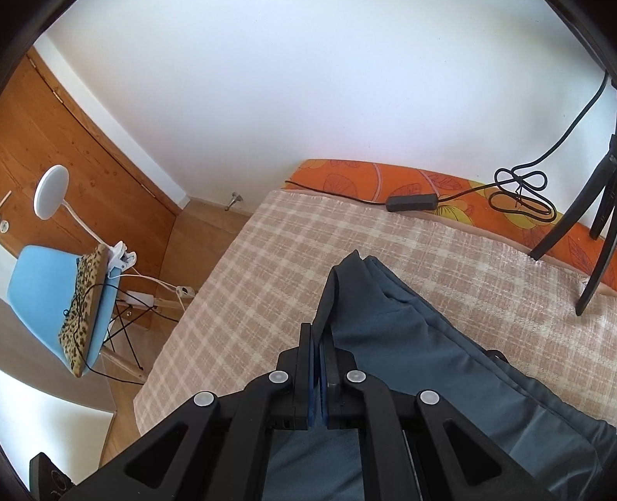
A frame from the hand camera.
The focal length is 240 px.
In this image, the depth of the surface at x=401, y=94 is roughly 0.229 m.
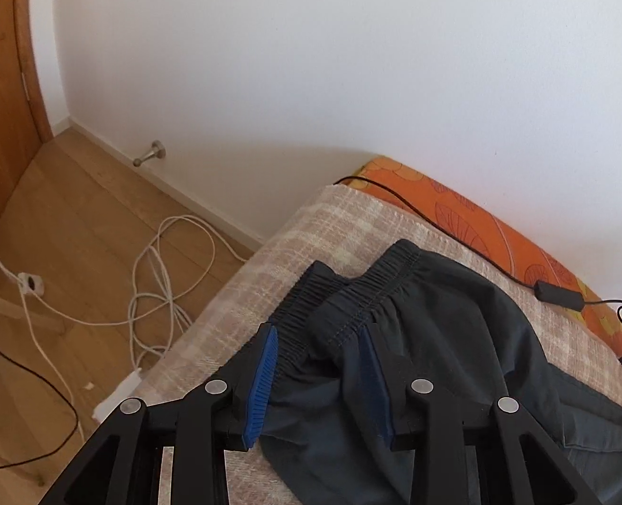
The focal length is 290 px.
In this image, the depth of the surface at x=243, y=490 is roughly 0.110 m.
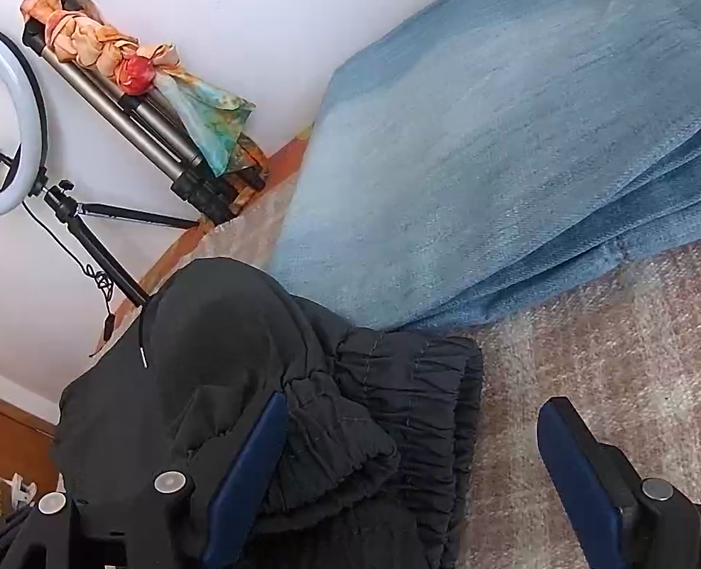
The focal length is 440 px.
In this image, the depth of the surface at x=277, y=423 is roughly 0.102 m.
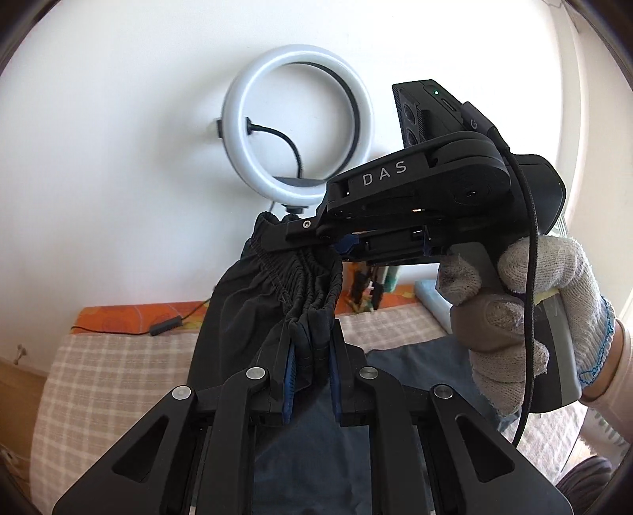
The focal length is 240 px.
In this image, the depth of the surface at x=109, y=299 is roughly 0.376 m.
